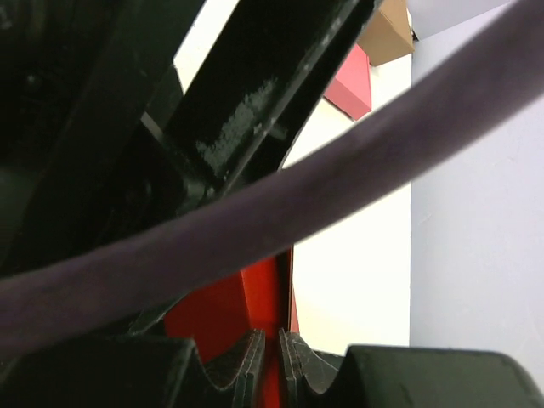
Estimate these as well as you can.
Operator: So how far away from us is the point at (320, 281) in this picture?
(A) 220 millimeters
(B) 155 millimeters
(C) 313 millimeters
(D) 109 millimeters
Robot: (C) 313 millimeters
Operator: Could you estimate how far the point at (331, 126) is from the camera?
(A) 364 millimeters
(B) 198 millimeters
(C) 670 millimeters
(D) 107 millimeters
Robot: (A) 364 millimeters
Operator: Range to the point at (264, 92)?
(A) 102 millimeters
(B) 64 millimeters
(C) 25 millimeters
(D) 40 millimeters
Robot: (B) 64 millimeters
